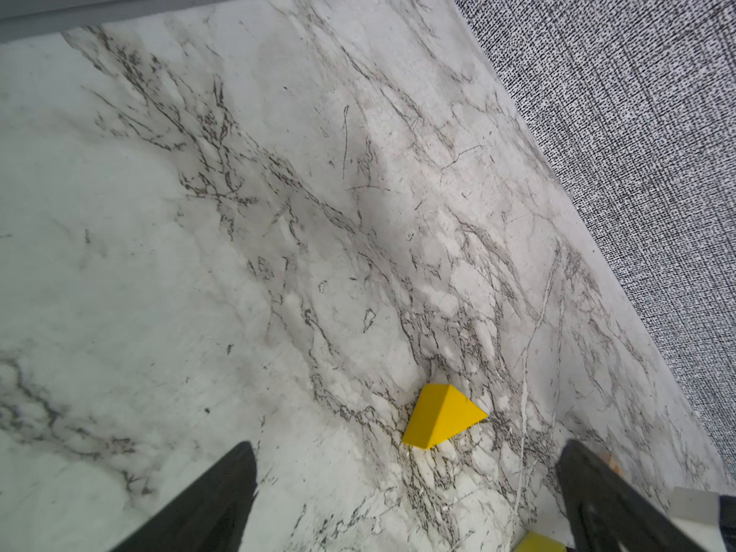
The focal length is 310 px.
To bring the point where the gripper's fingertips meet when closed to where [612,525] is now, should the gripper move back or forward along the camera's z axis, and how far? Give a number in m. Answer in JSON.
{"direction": "back", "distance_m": 0.030}

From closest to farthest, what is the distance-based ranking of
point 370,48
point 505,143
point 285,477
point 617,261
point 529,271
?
point 285,477 → point 370,48 → point 529,271 → point 505,143 → point 617,261

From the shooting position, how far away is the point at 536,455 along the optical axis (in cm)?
25.9

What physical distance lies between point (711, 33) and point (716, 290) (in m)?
0.311

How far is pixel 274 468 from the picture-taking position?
0.555 ft

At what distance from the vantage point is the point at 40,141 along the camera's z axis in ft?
0.528

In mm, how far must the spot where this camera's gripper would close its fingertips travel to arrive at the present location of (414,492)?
137

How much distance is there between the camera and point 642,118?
0.342 metres

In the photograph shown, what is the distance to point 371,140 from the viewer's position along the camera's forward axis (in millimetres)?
253

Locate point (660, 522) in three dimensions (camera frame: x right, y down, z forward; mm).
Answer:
(61, 48, 56)

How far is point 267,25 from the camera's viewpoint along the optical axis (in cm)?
23.2

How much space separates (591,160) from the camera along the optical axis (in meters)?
0.396

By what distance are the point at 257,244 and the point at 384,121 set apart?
151 millimetres

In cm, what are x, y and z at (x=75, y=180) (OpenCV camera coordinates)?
(-13.4, -4.1, 16.3)

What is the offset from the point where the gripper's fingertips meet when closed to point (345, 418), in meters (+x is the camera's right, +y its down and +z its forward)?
(-0.024, 0.029, 0.099)

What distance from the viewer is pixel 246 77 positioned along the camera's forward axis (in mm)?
215

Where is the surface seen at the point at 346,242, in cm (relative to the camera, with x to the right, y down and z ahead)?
(-1.3, -2.2, 22.1)

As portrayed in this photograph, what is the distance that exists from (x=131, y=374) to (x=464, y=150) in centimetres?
30.4

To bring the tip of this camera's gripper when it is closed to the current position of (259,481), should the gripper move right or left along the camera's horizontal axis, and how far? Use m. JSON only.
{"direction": "left", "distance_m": 0.066}

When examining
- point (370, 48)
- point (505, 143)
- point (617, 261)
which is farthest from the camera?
point (617, 261)

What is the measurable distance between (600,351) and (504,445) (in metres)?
0.208

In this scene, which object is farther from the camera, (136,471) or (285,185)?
(285,185)

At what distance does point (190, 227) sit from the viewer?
179 millimetres

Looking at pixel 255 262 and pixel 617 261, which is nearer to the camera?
pixel 255 262

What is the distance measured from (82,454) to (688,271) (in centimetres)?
63.7

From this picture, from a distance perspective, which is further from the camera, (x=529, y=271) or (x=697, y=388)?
(x=697, y=388)

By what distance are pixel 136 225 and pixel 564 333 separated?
0.378 metres
